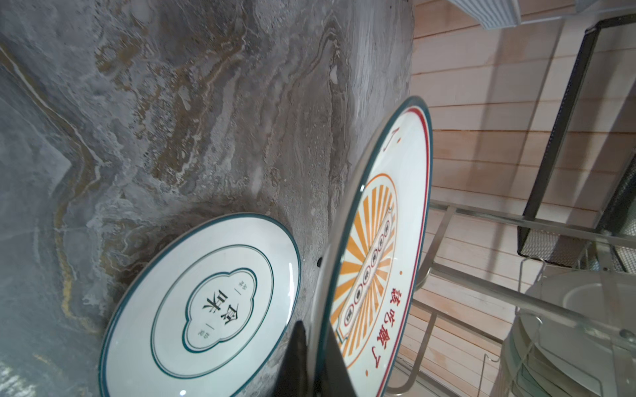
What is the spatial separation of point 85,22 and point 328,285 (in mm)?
193

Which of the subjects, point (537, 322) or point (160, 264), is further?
point (537, 322)

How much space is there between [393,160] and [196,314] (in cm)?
22.0

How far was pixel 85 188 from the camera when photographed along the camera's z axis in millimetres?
143

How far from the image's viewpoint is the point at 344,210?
7.7 centimetres

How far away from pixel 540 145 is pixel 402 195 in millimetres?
482

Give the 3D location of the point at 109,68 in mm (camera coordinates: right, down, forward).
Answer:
(-127, -81, 141)

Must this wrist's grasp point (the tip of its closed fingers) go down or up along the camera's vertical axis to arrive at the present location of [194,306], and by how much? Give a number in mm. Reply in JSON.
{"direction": "down", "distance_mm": 40}

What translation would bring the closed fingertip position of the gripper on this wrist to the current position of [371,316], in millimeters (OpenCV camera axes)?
(49, 34, 86)

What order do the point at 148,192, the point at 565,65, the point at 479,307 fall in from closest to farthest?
the point at 148,192 → the point at 565,65 → the point at 479,307

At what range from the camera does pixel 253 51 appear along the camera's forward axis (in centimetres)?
21.1

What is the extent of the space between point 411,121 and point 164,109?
0.175m

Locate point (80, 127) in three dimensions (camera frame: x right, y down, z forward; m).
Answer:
(-0.141, -0.045, 0.136)

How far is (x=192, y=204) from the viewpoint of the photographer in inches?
7.73

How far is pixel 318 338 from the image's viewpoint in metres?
0.071

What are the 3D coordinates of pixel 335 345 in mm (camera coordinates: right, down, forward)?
(8, 46, 78)

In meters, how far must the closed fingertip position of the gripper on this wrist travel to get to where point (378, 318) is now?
0.119

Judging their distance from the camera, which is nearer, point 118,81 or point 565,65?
point 118,81

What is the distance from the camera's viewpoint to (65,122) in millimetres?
131

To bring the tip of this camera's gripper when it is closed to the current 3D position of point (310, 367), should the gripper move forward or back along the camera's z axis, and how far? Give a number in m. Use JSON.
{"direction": "back", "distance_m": 0.025}

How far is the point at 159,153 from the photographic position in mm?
170

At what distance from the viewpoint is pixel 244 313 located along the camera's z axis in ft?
0.866

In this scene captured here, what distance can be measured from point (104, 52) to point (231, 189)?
0.123m

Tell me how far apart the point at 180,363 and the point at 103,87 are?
0.223 m

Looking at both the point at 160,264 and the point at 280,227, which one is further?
the point at 280,227

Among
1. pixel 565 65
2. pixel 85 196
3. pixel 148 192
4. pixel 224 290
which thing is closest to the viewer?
pixel 85 196

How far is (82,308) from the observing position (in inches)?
6.07
